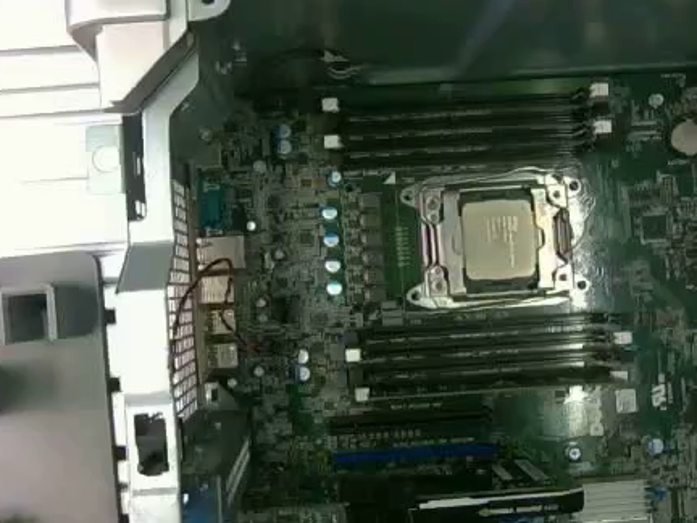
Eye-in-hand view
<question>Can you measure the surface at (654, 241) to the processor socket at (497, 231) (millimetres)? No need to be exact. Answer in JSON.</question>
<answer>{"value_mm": 92}</answer>
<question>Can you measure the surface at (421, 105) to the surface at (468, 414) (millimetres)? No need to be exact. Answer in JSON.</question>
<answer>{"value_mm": 174}</answer>
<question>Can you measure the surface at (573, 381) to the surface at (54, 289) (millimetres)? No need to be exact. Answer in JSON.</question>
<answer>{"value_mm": 285}</answer>
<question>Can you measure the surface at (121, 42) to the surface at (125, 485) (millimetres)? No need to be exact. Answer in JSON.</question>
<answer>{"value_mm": 262}</answer>
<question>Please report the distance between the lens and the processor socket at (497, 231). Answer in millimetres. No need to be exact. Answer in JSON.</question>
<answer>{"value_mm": 355}</answer>
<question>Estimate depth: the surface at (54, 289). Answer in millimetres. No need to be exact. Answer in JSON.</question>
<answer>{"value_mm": 327}</answer>
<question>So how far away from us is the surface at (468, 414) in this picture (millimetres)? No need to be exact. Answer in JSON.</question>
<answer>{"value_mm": 356}</answer>
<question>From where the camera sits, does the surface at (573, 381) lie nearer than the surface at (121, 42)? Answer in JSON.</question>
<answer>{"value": false}</answer>
